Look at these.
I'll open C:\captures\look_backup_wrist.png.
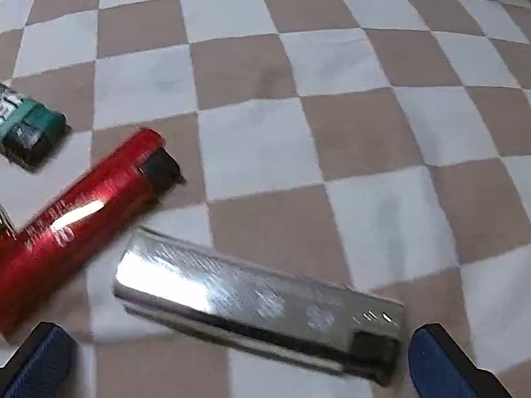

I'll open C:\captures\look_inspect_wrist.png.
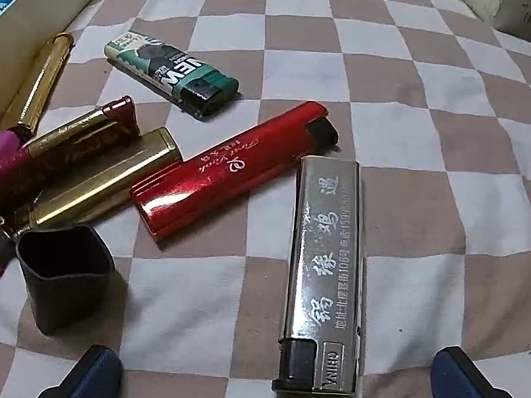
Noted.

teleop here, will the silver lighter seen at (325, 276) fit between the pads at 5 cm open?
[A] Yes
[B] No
A
